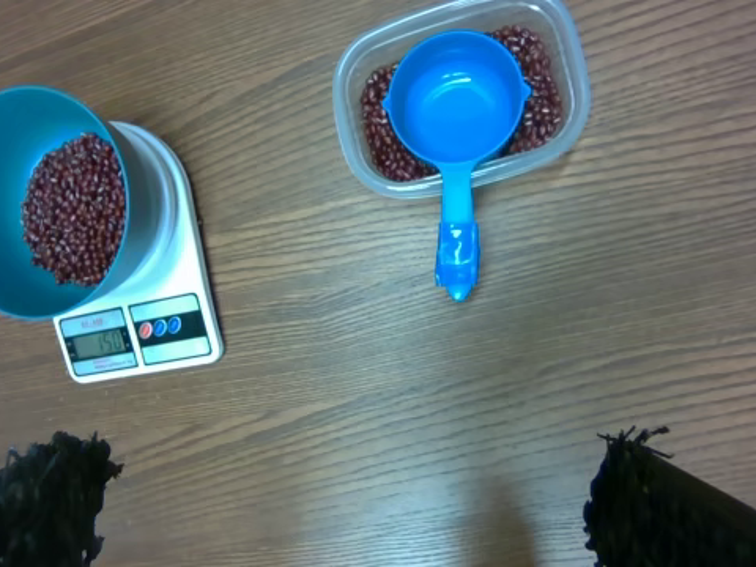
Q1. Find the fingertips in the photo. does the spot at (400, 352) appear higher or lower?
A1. higher

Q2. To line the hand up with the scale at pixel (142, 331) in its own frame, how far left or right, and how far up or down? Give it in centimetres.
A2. left 18.6 centimetres / down 15.4 centimetres

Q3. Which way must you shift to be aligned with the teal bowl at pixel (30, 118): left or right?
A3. left

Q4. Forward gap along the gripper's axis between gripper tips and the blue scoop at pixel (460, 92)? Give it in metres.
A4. around 0.321 metres

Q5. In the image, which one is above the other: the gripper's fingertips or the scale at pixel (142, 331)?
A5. the scale at pixel (142, 331)

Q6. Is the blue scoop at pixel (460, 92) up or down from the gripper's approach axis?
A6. up

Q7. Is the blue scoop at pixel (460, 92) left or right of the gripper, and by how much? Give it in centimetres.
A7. right 7.5 centimetres

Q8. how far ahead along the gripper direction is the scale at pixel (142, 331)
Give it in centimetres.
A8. around 31.4 centimetres

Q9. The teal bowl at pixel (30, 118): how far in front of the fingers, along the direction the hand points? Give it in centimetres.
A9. around 33.9 centimetres

